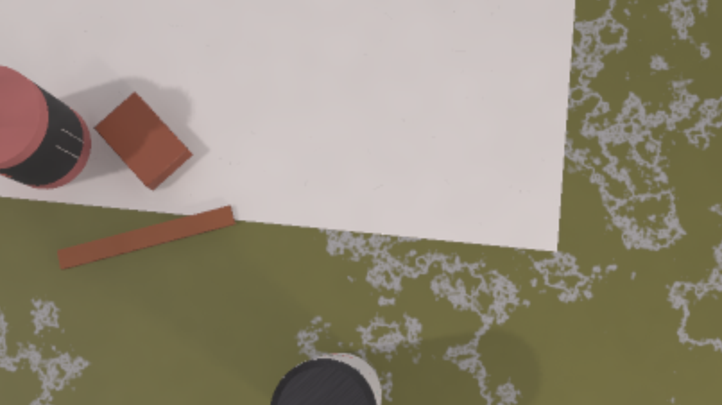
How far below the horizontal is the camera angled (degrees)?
81 deg
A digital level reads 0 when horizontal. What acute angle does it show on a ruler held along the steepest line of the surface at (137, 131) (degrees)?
0 deg
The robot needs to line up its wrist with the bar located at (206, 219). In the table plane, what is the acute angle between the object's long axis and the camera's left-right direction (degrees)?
15 deg
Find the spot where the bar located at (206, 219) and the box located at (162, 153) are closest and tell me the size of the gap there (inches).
0.9 in
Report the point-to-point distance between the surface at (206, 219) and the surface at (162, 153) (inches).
2.0 in
